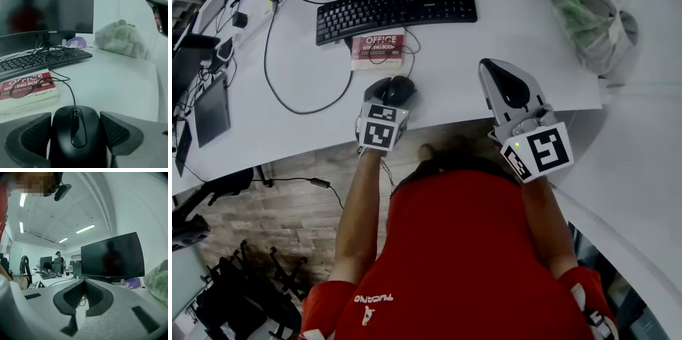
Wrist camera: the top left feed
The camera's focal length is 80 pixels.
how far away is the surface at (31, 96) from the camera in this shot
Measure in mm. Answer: Roughly 121mm from the viewpoint.
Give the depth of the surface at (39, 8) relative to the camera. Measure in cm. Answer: Its depth is about 21cm.
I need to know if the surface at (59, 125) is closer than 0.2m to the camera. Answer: Yes.
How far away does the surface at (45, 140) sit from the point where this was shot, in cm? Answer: It's 9cm away.
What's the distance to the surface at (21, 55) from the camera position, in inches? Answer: About 12in from the camera.
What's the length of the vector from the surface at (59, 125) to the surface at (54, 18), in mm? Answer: About 444mm.
